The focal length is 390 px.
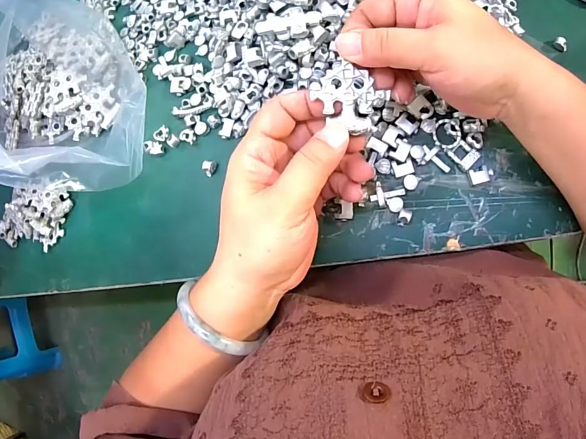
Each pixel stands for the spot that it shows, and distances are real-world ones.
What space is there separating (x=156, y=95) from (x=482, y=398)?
12.74 inches

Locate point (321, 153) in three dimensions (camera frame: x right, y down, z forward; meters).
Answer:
(0.014, -0.034, 0.197)

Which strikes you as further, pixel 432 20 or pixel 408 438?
pixel 432 20

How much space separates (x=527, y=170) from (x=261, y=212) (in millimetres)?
192

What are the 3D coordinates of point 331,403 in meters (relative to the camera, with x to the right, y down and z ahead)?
(0.017, 0.084, 0.162)

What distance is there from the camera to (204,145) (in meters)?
0.30

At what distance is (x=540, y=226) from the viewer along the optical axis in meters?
0.24

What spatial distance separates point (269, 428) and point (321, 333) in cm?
6.1

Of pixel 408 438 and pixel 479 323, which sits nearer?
pixel 408 438

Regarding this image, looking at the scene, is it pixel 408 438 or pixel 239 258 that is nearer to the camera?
pixel 408 438

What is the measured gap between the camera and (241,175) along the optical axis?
0.681 feet

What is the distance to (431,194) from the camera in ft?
0.85

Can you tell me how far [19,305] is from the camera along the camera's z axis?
102.3 cm

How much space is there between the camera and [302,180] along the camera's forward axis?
19.2 cm

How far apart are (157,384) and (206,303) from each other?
8.5 centimetres

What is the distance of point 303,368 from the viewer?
18.2 centimetres

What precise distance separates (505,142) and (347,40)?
14.0 cm

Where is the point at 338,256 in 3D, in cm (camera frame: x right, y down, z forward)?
(3.2, 2.7, 27.7)

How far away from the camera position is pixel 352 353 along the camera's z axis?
0.608 feet

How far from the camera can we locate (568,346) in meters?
0.14

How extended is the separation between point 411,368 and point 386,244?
0.11 meters
